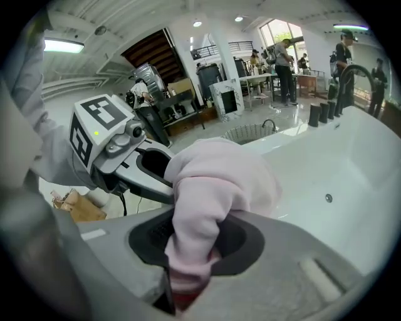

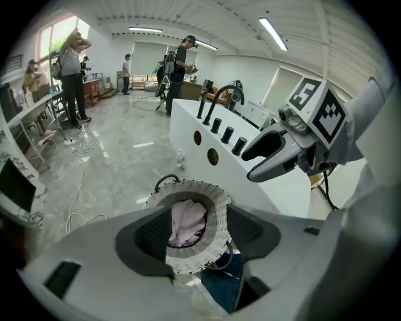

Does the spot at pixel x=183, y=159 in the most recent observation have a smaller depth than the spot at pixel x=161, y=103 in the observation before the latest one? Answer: yes
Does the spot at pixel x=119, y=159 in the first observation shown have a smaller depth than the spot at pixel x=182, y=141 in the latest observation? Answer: yes
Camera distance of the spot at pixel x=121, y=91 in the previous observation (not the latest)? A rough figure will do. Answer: 9 ft
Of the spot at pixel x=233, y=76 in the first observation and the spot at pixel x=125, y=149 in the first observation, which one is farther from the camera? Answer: the spot at pixel x=233, y=76 in the first observation
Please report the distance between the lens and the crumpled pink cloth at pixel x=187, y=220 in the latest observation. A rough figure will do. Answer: 2 ft
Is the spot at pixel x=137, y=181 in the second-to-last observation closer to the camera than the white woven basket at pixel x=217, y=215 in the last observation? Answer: yes
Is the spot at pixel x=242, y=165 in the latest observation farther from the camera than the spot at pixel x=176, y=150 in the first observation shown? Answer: no
